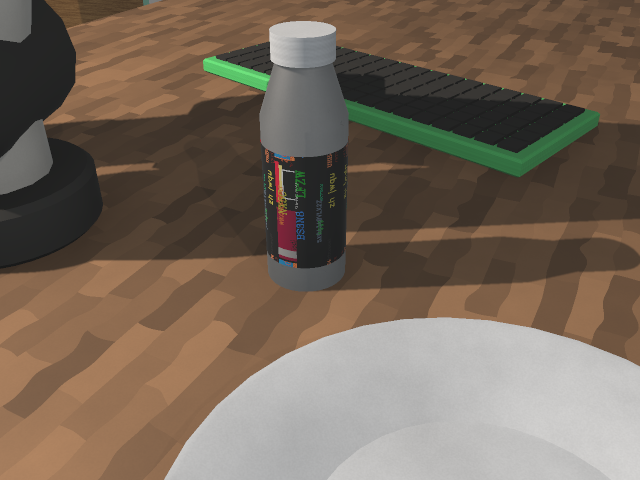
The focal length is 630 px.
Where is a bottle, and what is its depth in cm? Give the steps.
Location: (304, 158)
Opposite edges: (304, 21), (304, 291)
Apparent size = 291 - 21 = 270 px
Physical size ~ 13.4 cm
Distance = focal length * physical size / apparent size = 630 * 13.4 / 270 = 31.3 cm
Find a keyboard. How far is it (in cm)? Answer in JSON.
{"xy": [435, 108], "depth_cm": 51.6}
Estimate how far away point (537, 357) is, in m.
0.268
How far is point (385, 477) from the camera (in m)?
0.231
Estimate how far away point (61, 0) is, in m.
3.273
